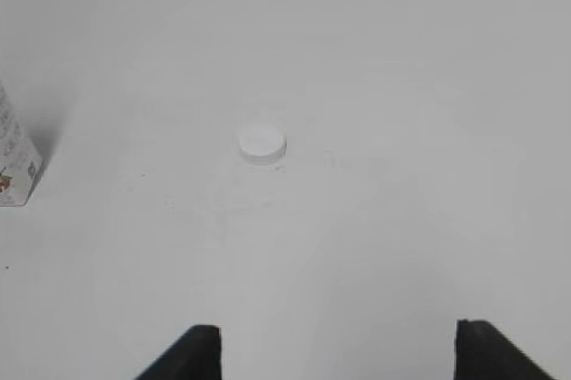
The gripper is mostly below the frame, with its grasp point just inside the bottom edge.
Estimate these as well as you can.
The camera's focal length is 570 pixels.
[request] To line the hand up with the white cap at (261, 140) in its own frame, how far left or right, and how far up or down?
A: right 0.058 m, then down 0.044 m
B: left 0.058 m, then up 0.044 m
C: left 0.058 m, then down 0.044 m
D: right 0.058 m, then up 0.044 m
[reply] C
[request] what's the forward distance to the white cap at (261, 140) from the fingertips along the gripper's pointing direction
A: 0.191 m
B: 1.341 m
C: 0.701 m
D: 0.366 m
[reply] D
